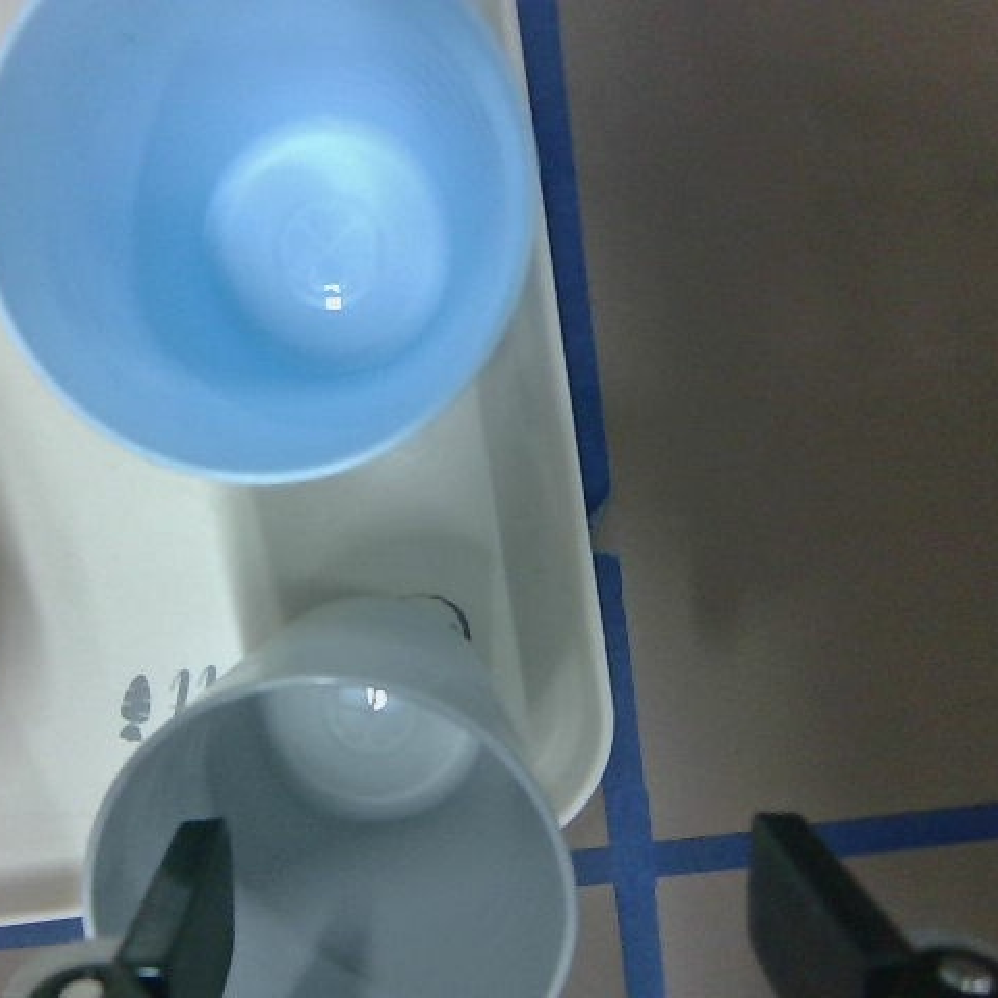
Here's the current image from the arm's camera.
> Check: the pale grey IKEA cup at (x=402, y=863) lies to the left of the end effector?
yep
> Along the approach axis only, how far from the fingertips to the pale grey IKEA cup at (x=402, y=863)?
44 millimeters from the fingertips.
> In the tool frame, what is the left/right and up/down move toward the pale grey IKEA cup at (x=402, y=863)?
Go 15 millimeters to the left and 25 millimeters down.
